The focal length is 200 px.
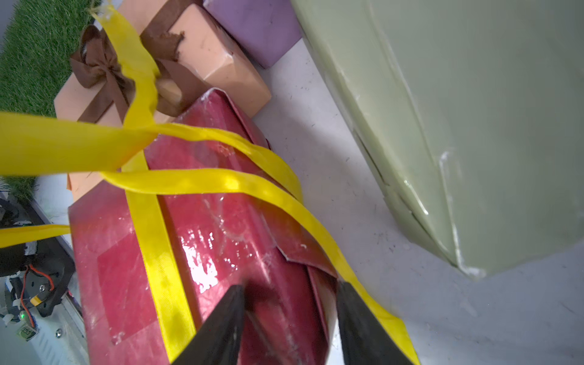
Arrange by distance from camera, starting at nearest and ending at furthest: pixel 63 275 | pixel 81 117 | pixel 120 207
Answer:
1. pixel 120 207
2. pixel 81 117
3. pixel 63 275

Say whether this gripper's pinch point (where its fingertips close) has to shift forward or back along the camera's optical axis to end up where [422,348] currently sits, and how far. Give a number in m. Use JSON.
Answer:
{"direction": "forward", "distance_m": 0.032}

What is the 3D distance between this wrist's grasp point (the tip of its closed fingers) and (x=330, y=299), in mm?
24

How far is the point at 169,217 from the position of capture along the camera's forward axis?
0.109m

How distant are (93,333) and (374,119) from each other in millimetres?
187

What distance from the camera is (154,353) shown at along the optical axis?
103 mm

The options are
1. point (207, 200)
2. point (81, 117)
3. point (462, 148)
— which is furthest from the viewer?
point (81, 117)

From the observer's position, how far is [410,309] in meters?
0.132

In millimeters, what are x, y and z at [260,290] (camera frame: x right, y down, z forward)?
(-12, 44, 87)

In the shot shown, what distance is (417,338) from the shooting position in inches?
5.07

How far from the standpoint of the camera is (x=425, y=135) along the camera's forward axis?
0.080 metres

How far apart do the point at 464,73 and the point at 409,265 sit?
4.22 inches

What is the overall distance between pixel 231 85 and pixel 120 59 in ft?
0.241

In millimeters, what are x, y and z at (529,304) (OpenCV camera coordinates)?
(134, 65, 113)

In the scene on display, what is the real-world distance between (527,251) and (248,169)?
0.353 feet

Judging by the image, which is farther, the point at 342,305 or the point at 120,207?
the point at 120,207

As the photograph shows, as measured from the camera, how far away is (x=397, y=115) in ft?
0.278

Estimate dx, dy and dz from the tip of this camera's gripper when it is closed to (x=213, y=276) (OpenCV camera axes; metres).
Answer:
(-0.036, -0.008, 0.000)

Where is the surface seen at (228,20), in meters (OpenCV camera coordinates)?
(-0.039, -0.097, 0.135)

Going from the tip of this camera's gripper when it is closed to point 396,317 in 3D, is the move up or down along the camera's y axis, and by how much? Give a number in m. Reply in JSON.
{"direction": "down", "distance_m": 0.034}

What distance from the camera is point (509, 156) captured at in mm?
70

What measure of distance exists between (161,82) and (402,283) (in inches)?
7.86

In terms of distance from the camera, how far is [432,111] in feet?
0.263

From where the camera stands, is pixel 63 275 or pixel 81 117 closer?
pixel 81 117

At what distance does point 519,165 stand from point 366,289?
0.353ft

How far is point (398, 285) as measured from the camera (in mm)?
135
